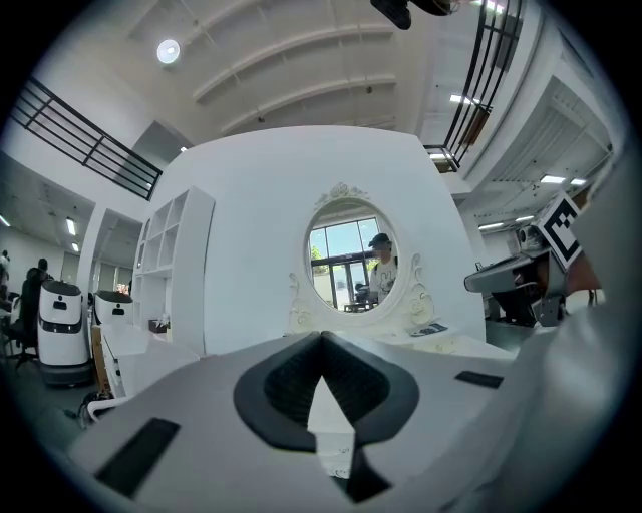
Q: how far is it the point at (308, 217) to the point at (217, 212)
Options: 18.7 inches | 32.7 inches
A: 32.7 inches
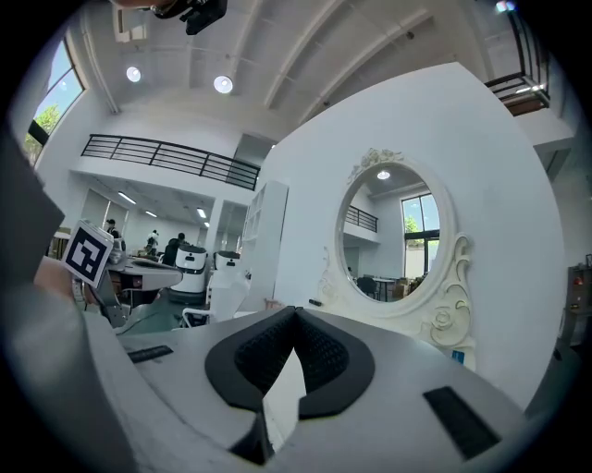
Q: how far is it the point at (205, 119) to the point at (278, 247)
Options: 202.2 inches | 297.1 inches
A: 202.2 inches
